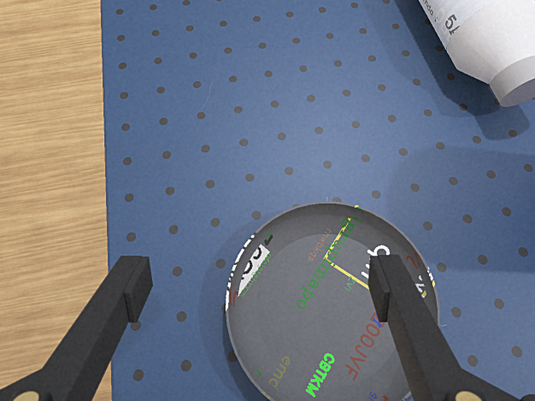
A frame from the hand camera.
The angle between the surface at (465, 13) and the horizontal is 54°.
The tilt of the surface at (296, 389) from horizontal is 35°.
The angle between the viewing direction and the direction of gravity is 19°.
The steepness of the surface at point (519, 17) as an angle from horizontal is 30°.
